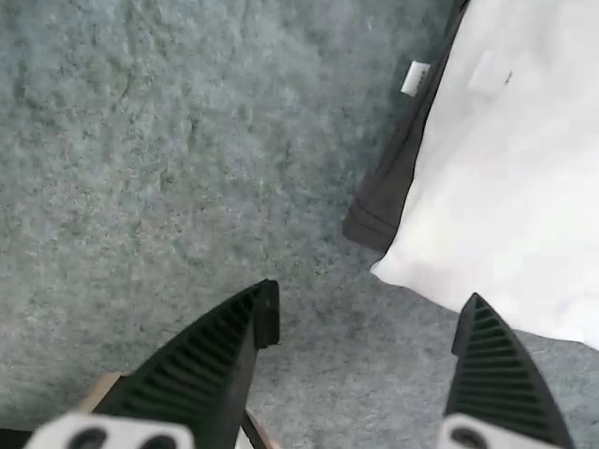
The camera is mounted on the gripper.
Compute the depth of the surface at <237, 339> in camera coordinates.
104 mm
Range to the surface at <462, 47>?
158 mm
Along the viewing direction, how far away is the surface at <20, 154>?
205 mm
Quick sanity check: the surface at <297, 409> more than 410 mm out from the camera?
no
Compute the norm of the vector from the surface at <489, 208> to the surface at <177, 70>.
150 mm
